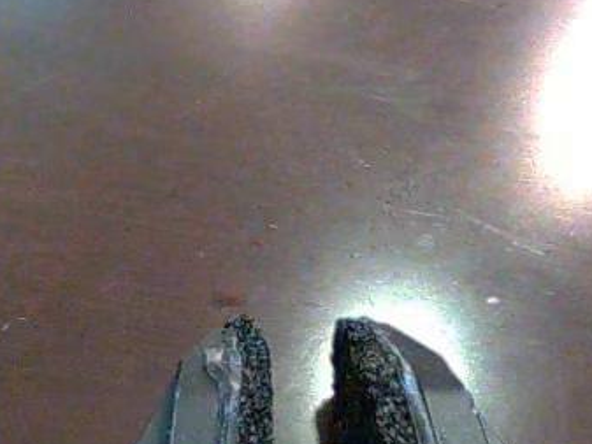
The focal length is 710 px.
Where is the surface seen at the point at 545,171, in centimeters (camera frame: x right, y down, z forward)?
(5.2, -1.0, 15.8)

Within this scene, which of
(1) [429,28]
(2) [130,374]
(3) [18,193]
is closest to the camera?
(2) [130,374]

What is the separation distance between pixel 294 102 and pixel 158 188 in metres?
0.043

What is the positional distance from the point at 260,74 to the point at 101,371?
0.306 feet

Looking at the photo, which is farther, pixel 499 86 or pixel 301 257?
pixel 499 86

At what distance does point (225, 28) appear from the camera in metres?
0.197

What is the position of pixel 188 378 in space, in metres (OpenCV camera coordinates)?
(-0.013, 0.019, 0.085)

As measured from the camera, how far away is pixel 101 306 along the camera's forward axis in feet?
0.424

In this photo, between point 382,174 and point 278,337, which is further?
point 382,174

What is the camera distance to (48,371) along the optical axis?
118mm

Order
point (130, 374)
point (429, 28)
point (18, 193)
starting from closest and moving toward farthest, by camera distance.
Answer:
1. point (130, 374)
2. point (18, 193)
3. point (429, 28)

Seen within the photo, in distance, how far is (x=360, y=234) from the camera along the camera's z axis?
143 millimetres

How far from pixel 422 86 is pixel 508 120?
23mm

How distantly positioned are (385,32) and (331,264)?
8.5cm

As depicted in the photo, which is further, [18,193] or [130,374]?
[18,193]

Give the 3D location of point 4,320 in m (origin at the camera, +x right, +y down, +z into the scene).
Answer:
(-0.053, 0.018, 0.126)

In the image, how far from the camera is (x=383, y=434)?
80 mm

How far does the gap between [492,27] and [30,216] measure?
0.099 metres

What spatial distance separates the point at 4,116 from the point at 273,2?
8.2 centimetres

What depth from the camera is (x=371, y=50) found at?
0.628ft

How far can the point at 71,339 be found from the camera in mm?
124

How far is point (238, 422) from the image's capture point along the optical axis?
0.079 metres

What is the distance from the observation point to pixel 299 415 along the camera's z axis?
113 mm
